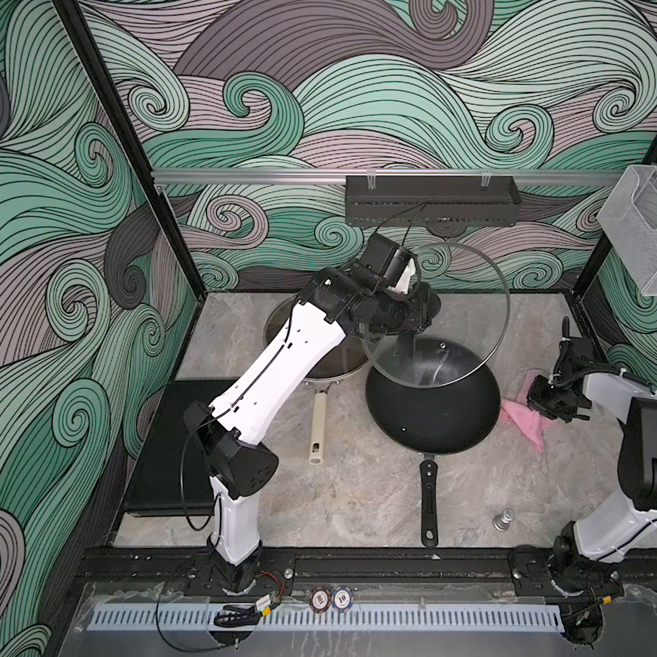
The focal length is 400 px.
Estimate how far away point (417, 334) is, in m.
0.651
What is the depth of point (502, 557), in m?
0.779
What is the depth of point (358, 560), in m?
0.783
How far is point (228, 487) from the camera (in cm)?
50.0
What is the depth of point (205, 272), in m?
1.225
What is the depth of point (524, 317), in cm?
117.3
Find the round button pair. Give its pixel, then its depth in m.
(320, 597), 0.722 m
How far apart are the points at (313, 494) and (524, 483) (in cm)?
45.5
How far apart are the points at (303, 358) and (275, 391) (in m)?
0.051
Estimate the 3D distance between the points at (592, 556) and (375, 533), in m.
0.384
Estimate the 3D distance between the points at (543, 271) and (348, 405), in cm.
73.8
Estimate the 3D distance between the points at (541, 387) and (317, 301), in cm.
59.9
